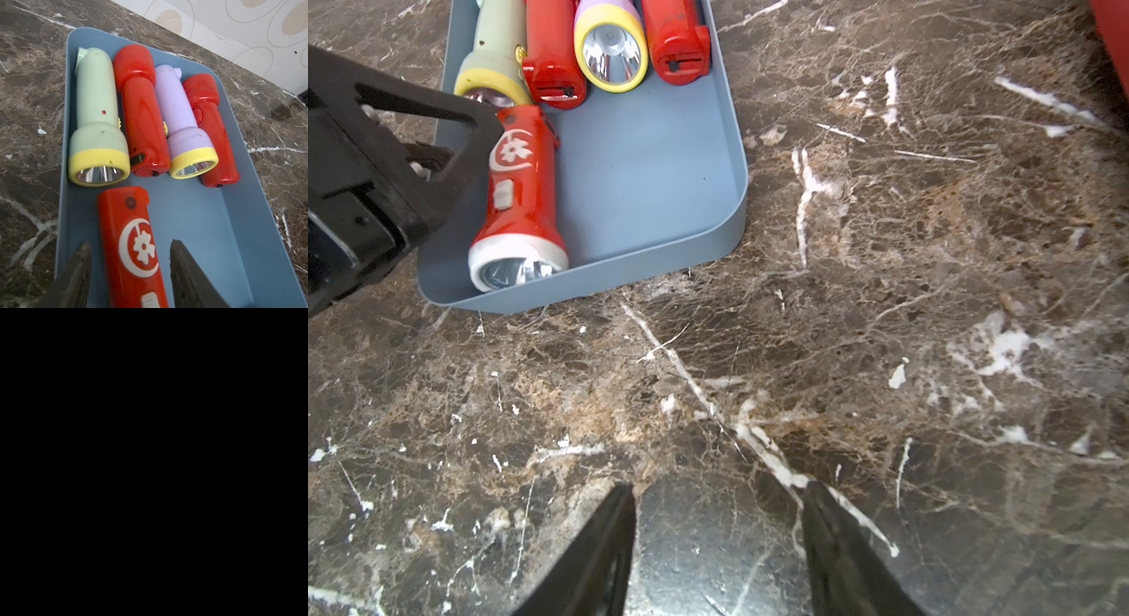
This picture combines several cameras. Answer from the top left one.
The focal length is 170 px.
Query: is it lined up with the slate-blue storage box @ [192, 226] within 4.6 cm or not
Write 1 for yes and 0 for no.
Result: 0
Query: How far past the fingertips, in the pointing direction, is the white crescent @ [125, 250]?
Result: 0.7 cm
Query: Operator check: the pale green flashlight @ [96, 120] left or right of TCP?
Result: left
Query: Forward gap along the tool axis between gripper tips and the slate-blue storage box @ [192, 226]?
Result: 5.9 cm
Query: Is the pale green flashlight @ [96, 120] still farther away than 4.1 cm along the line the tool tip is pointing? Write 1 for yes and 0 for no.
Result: 1
